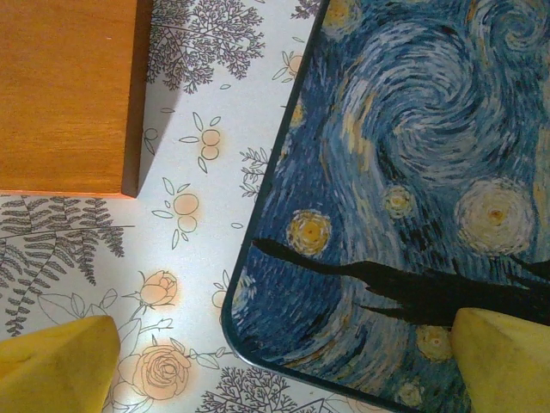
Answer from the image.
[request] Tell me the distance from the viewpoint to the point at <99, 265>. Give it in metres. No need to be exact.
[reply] Roughly 0.17 metres from the viewpoint.
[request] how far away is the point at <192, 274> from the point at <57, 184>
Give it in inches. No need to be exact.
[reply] It's about 3 inches.
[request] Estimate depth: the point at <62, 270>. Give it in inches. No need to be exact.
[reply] About 7 inches from the camera.
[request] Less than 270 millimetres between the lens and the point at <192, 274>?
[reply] Yep.
